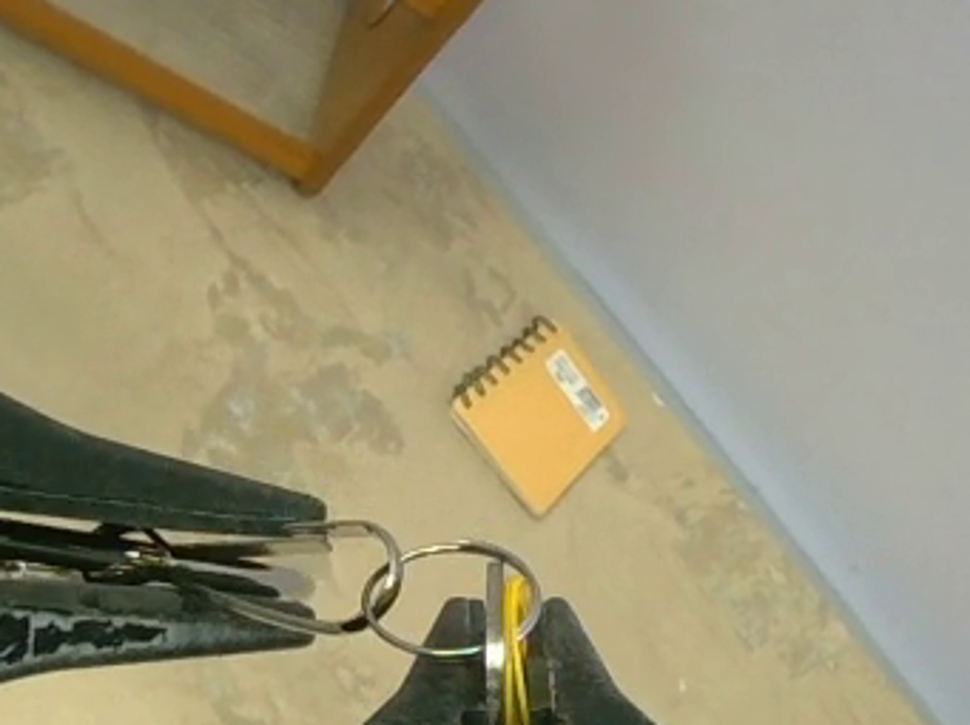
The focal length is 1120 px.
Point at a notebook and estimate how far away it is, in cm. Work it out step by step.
Position in the image: (536, 405)
Endpoints: (494, 356), (586, 468)
Size in pixels = √((586 − 494)² + (468 − 356)²) = 145 px
Real size ≈ 8.4 cm
Depth = focal length × real size / size in pixels = 1120 × 8.4 / 145 = 64.9 cm
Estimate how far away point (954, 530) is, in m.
0.714
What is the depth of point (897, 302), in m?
0.641
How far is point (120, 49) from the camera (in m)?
0.543
